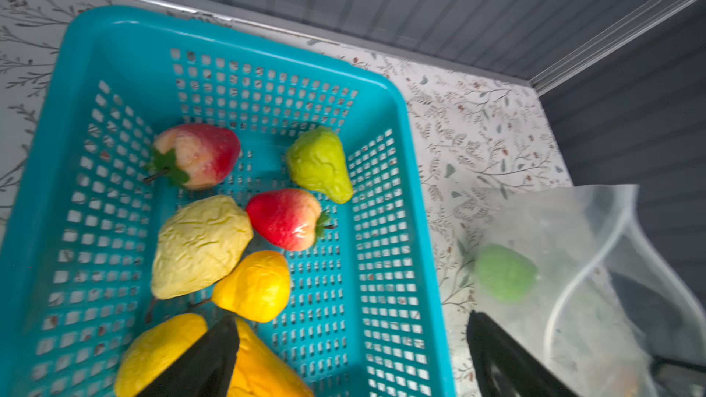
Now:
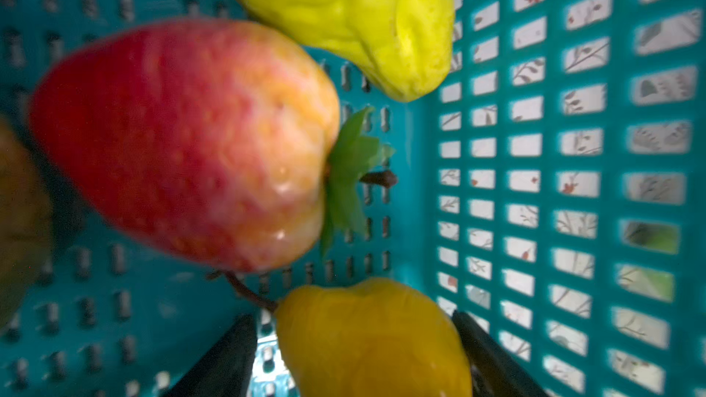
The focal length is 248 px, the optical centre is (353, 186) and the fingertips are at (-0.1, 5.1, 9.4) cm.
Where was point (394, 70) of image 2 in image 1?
[335, 195]
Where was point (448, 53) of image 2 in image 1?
[351, 189]
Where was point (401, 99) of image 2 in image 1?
[340, 202]
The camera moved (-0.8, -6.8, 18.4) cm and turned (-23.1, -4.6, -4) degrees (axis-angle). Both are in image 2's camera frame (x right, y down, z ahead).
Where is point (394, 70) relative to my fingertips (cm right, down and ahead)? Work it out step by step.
In image 1: (335, 195)
Lens distortion: small
Without the rotation = (335, 195) rotated by (23.1, 4.6, 4) degrees = (358, 90)
Disparity in x = 358 - 394 = -36 px
Pixels from centre = 358 - 353 = 5 px
Depth = (focal length * move right - pixels from centre * move ahead) / disparity = (248 * (-0.8) - 5 * 18.4) / (-36) = (-198.4 - 92) / (-36) = -290.4 / (-36) = 8.1 cm
Right of the camera ≈ 1.4 cm
Down from the camera ≈ -3.5 cm
Offset = (right, down, depth) - fingertips = (1.4, -3.5, 8.1) - (-0.1, 5.1, 9.4) = (1.5, -8.6, -1.3) cm
Is that point where the fingertips would close? no
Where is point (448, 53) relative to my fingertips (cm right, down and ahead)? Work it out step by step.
In image 1: (351, 189)
Lens distortion: small
Without the rotation = (351, 189) rotated by (23.1, 4.6, 4) degrees = (375, 84)
Disparity in x = 375 - 448 = -73 px
Pixels from centre = 375 - 353 = 22 px
Depth = (focal length * move right - pixels from centre * move ahead) / disparity = (248 * (-0.8) - 22 * 18.4) / (-73) = (-198.4 - 404.8) / (-73) = -603.2 / (-73) = 8.3 cm
Right of the camera ≈ 3.2 cm
Down from the camera ≈ -4.1 cm
Offset = (right, down, depth) - fingertips = (3.2, -4.1, 8.3) - (-0.1, 5.1, 9.4) = (3.3, -9.2, -1.1) cm
Is that point where the fingertips would close? no
